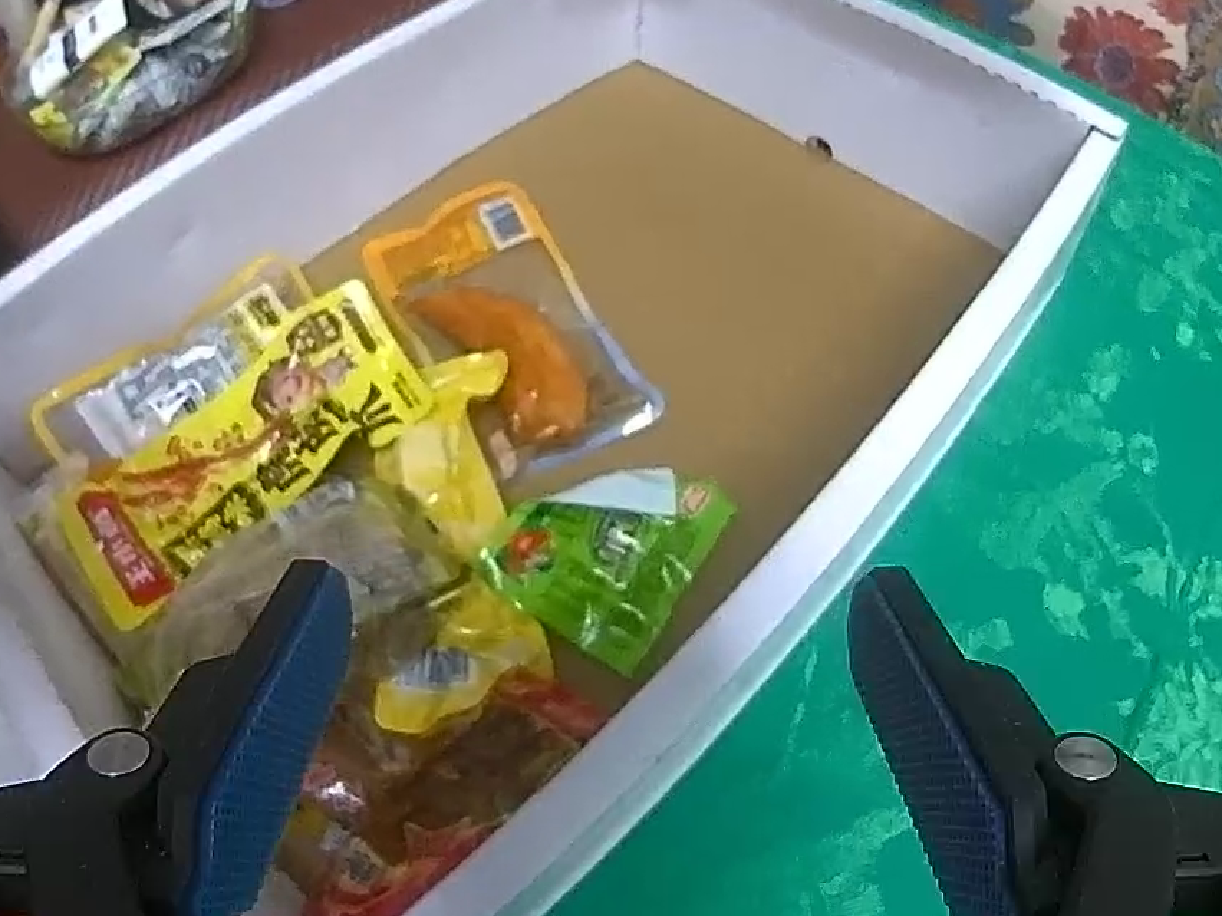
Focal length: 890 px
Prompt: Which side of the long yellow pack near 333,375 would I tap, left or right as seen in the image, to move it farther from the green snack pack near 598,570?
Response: right

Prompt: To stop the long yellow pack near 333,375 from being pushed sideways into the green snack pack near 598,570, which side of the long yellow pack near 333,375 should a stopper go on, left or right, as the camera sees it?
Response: right

